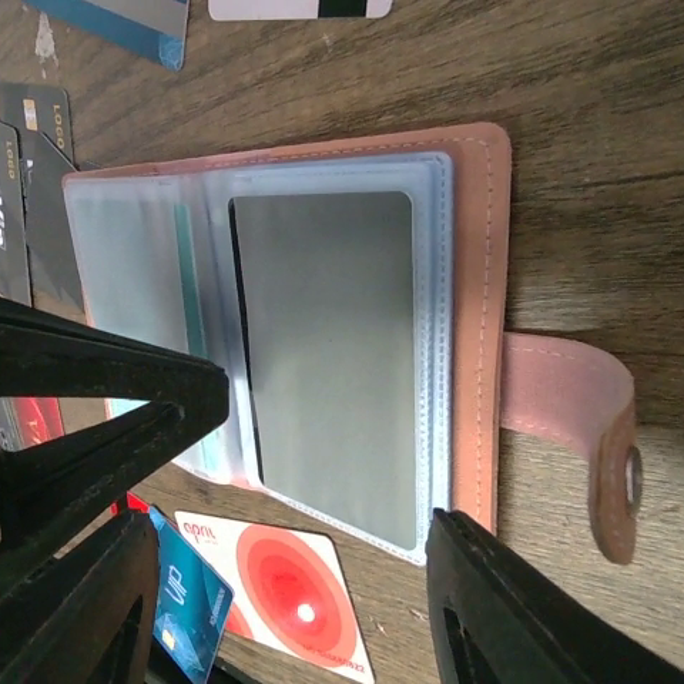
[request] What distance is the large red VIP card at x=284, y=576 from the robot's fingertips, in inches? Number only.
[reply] 4.2
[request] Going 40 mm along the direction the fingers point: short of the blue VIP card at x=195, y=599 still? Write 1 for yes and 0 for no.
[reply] 1
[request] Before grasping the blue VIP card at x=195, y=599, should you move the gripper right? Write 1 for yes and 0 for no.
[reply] 0
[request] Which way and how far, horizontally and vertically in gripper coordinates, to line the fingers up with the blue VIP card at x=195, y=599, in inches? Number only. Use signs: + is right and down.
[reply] [-1.6, 5.1]
